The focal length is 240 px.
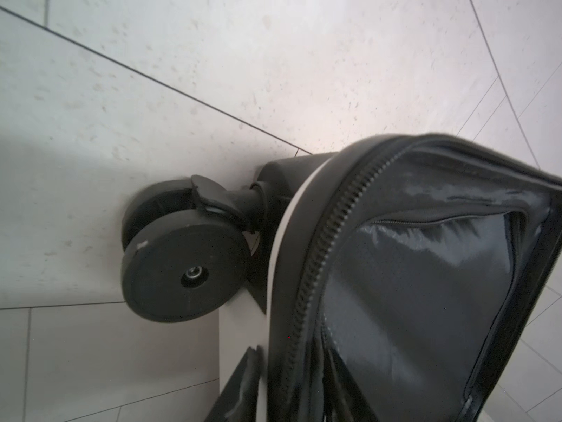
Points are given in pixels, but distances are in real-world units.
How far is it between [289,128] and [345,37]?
0.062 metres

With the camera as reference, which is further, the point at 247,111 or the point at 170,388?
the point at 170,388

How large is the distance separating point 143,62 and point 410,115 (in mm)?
202

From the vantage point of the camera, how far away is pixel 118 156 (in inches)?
4.85

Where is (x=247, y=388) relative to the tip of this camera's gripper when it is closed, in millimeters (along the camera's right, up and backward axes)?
(-13, 8, 24)

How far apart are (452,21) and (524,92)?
180 mm

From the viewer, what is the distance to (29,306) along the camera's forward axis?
13.4cm

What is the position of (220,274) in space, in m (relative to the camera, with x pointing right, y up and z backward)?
(-0.030, -0.030, -0.118)

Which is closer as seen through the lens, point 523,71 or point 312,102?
point 312,102

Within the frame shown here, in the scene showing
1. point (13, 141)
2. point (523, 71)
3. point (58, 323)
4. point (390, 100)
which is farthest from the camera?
point (523, 71)

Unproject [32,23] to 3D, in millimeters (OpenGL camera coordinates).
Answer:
(-92, 65, -96)

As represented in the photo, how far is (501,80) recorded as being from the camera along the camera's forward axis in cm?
24.6

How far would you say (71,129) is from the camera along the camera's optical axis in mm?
111

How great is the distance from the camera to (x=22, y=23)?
0.311 feet

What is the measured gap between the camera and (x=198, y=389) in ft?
0.804

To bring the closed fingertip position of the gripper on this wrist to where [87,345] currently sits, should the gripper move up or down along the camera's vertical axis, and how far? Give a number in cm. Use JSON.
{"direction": "down", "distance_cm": 2.9}

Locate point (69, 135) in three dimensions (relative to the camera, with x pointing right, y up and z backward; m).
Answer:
(-0.094, 0.031, -0.112)

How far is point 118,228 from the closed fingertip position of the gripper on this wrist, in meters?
0.114

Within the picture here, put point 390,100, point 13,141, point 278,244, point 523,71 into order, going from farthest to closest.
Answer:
point 523,71, point 390,100, point 13,141, point 278,244

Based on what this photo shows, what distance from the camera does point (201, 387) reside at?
245 millimetres

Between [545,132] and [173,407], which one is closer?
[173,407]

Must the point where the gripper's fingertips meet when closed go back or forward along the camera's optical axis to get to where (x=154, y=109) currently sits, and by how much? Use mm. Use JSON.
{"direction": "forward", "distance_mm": 31}

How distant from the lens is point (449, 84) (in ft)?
0.701

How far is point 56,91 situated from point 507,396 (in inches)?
38.29

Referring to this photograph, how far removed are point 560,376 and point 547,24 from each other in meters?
0.715

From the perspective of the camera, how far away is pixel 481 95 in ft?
0.788

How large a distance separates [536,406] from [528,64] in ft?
2.455
